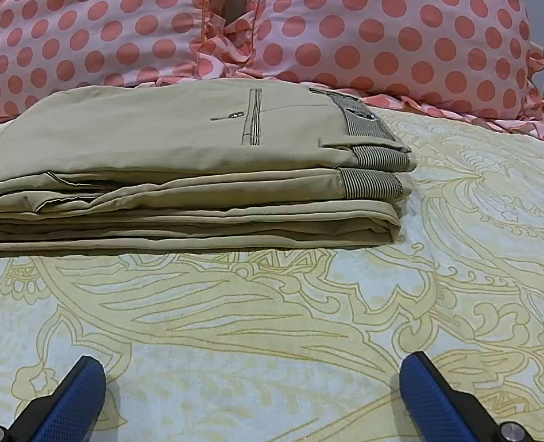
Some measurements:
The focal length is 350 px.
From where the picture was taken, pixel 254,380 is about 108 mm away.
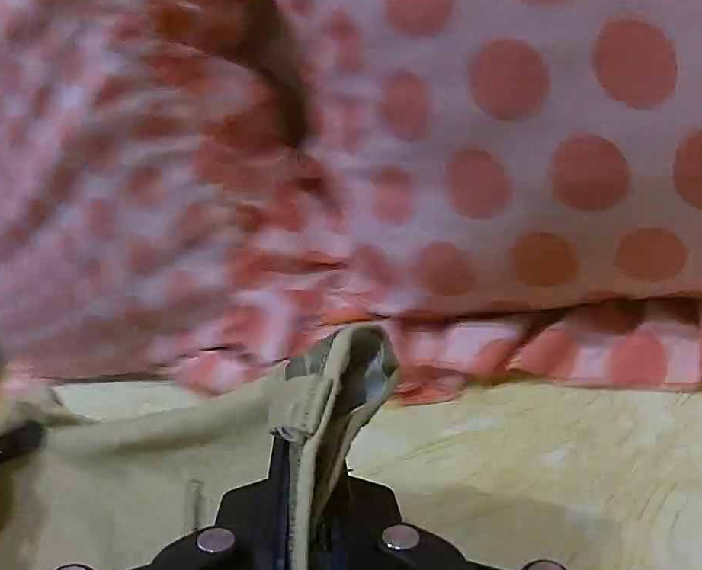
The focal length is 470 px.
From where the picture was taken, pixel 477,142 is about 162 mm away.
